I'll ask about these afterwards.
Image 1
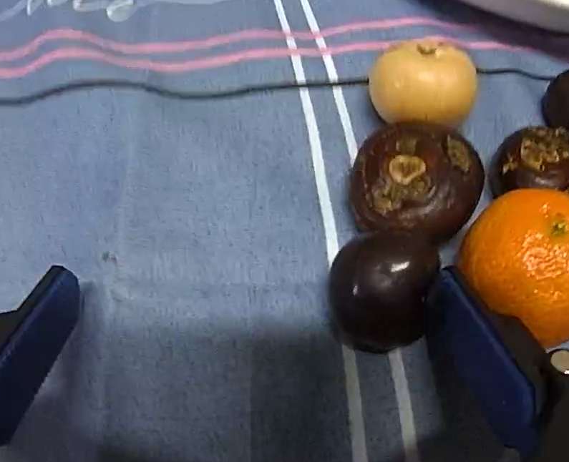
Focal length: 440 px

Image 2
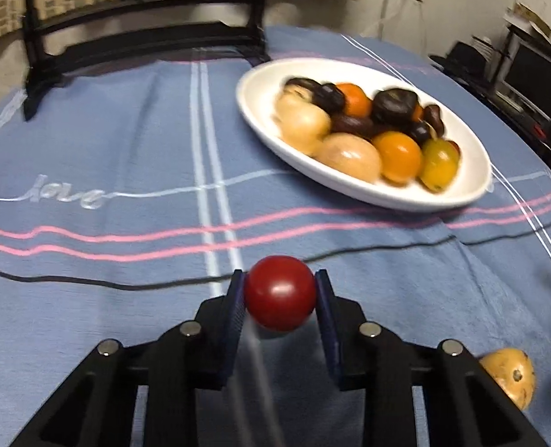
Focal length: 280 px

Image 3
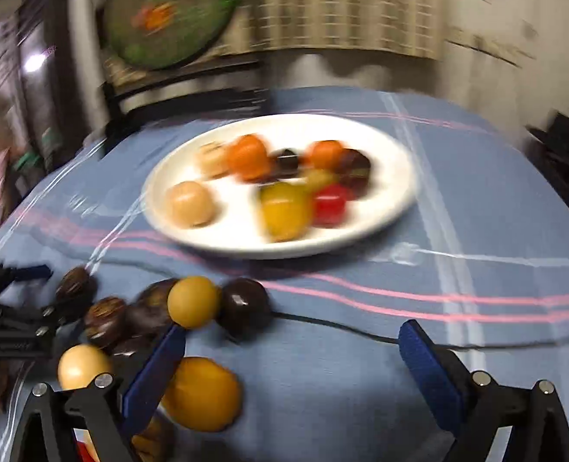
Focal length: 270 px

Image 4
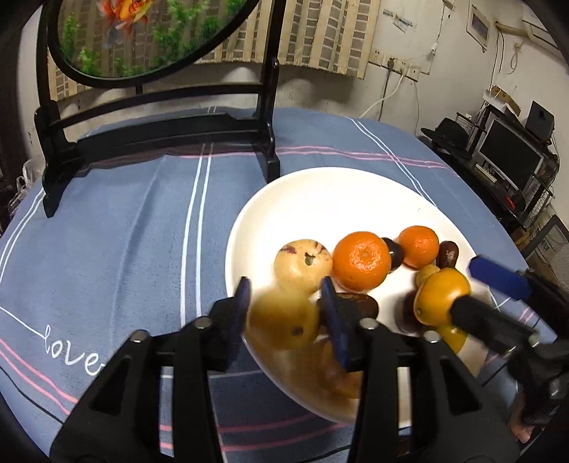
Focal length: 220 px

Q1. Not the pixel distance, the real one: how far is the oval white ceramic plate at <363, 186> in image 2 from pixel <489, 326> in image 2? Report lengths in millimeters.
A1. 131mm

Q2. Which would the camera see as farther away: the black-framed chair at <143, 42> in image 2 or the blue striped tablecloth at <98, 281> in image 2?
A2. the black-framed chair

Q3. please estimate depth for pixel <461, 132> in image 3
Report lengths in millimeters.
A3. 321mm

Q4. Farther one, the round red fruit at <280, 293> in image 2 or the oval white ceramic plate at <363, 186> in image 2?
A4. the oval white ceramic plate

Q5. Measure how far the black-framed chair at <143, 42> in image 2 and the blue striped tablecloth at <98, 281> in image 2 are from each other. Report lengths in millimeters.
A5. 342mm

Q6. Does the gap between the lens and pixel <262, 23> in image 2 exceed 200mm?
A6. yes

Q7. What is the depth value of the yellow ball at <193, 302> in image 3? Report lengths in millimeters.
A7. 119mm

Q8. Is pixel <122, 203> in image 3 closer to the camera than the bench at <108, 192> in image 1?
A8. no

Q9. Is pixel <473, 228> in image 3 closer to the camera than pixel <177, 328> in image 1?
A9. no

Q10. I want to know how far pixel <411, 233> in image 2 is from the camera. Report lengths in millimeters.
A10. 181mm

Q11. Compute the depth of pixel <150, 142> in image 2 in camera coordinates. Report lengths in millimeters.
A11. 211mm

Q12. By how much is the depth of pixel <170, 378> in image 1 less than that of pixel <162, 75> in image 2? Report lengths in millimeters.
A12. 187mm

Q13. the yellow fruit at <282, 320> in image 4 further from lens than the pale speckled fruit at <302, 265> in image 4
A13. no

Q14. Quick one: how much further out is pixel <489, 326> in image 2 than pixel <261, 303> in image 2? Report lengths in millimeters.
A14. 28mm

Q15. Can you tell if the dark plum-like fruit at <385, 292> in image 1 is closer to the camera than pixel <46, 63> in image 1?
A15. yes

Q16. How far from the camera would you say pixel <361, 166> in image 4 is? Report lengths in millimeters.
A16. 303mm

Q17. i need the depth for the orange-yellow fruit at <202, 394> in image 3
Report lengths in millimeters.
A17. 99mm

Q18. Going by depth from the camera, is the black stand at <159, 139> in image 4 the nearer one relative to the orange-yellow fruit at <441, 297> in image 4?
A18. no

